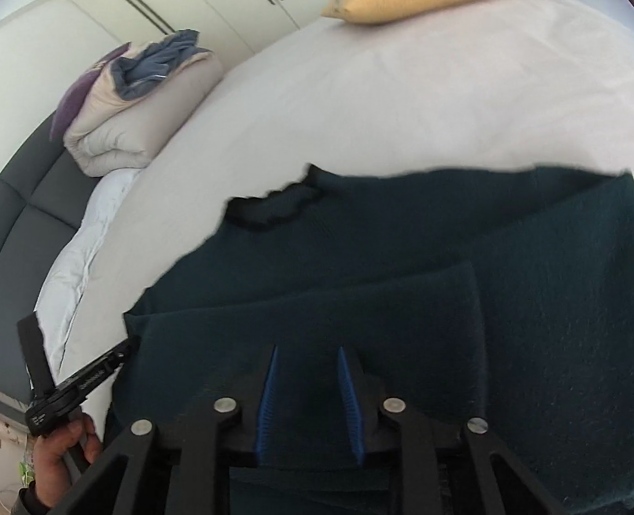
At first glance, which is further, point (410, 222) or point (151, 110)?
point (151, 110)

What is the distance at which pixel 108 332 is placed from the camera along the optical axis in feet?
1.21

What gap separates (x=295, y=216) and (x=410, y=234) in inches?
3.84

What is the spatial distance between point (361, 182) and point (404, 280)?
0.305ft

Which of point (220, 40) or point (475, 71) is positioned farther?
point (220, 40)

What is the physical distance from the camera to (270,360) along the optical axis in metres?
0.10

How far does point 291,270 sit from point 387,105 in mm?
197

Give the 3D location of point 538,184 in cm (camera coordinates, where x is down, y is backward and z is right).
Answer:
(-4.4, -12.2, 12.8)

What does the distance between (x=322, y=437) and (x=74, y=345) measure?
725mm

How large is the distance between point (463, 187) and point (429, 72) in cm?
19.8

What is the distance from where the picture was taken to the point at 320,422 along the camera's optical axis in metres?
0.12

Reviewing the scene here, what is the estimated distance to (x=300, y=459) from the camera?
0.364ft

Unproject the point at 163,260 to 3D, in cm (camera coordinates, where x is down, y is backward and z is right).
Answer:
(0.2, -35.2, -21.2)

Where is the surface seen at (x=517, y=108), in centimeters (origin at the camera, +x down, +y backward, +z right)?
(-12.5, -16.3, 16.3)

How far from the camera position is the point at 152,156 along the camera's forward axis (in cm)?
84.3

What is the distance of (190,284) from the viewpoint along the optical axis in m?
0.26

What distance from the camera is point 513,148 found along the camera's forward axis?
5.92 inches

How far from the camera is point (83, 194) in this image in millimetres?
984

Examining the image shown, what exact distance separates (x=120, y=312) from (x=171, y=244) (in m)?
0.15

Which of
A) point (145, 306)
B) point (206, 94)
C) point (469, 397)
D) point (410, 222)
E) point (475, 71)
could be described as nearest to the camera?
point (469, 397)

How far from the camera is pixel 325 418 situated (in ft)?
0.38

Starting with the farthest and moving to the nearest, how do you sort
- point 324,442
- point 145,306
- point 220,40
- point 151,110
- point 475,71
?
point 220,40 > point 151,110 > point 145,306 > point 475,71 > point 324,442

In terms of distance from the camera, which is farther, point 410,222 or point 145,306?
point 145,306
